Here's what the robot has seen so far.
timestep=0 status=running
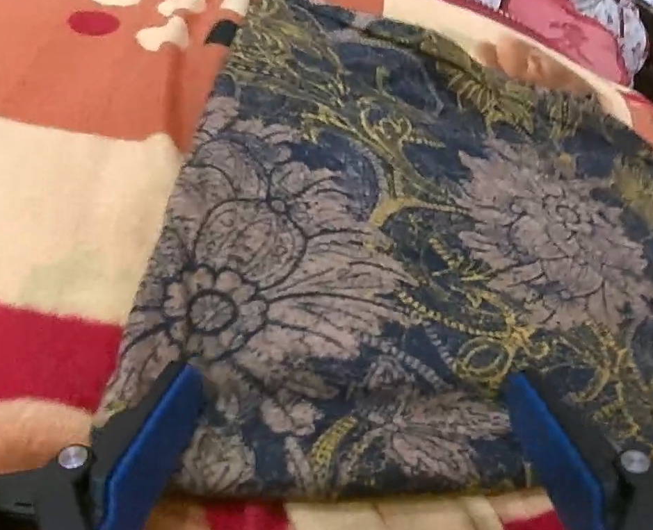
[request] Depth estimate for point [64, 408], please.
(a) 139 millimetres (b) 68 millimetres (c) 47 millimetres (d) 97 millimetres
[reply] d
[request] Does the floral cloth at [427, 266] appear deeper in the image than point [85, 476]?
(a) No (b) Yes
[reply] b
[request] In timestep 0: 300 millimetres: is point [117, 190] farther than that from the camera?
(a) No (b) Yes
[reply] a
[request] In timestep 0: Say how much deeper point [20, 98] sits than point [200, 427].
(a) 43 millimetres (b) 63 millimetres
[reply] a
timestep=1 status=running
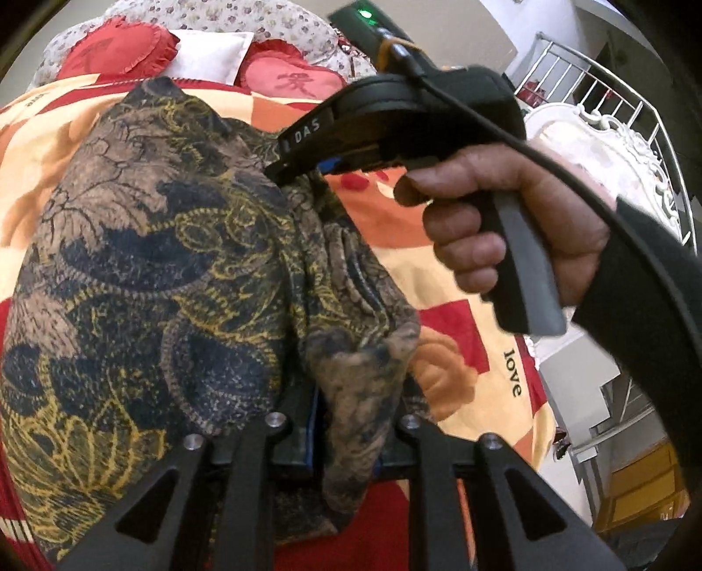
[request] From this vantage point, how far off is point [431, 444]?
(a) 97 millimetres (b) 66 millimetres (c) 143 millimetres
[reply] b
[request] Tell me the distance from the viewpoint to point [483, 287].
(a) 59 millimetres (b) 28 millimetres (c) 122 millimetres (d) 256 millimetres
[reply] c
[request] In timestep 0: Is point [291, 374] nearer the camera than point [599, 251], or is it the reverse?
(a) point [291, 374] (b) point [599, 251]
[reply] a
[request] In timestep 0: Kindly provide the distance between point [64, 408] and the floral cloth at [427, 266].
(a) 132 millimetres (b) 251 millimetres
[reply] a
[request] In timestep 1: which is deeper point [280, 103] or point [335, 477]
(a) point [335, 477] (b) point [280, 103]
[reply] b
